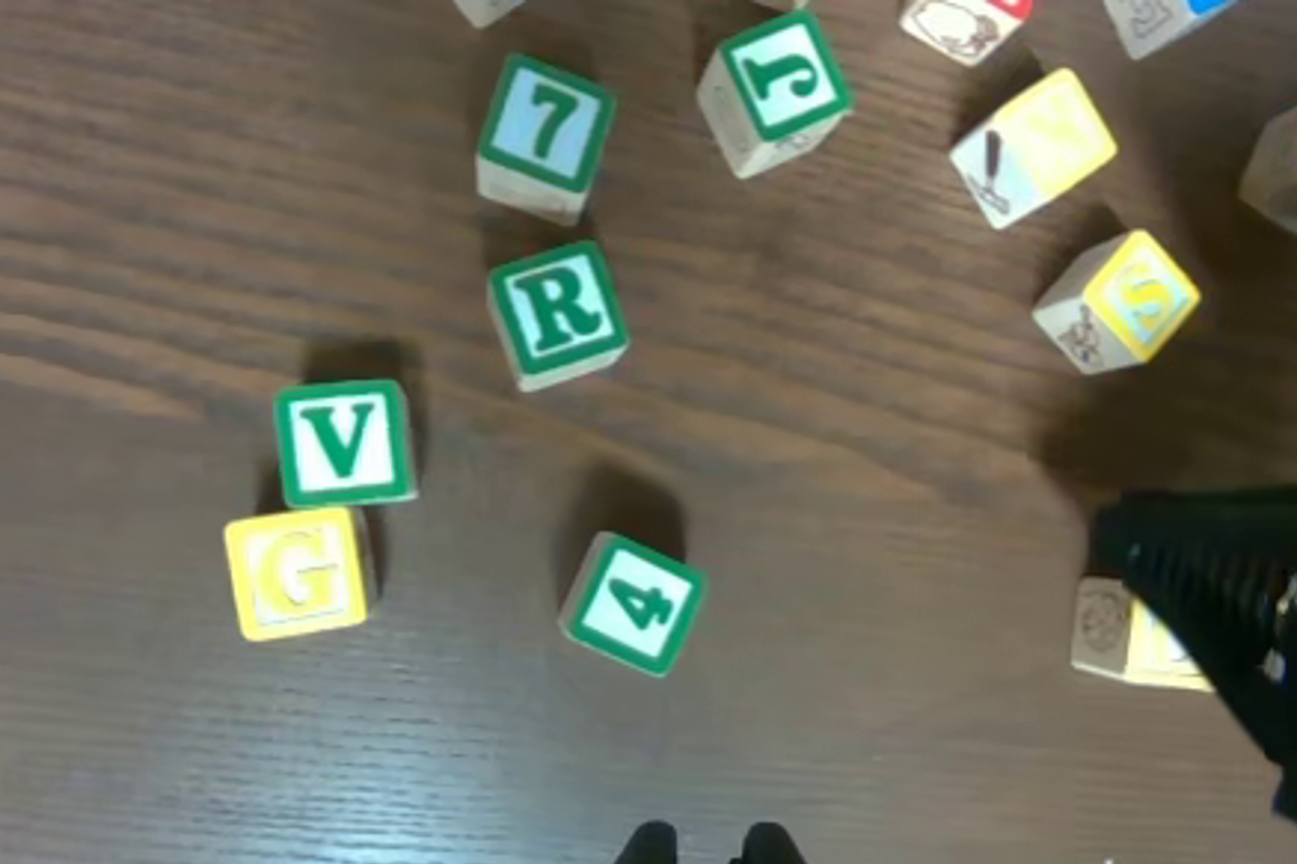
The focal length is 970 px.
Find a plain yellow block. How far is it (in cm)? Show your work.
Position in the image: (295, 553)
Opposite edges: (232, 583), (361, 563)
Span in the image = √((361 − 232)² + (583 − 563)²) = 131 px
Physical span ≈ 3.1 cm
Depth = focal length × physical span ÷ span in the image = 970 × 3.1 ÷ 131 = 23.0 cm
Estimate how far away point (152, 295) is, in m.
0.260
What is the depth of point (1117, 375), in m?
0.322
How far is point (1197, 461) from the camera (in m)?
0.329
